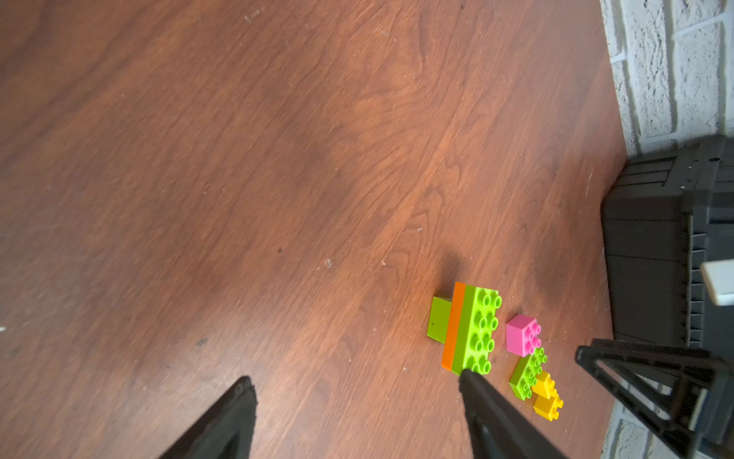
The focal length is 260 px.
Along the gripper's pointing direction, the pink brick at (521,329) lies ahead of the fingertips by fifteen centimetres.
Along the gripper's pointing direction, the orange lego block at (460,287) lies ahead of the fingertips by ten centimetres.
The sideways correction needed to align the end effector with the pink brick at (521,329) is eighteen centimetres to the right.
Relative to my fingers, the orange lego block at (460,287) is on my right.
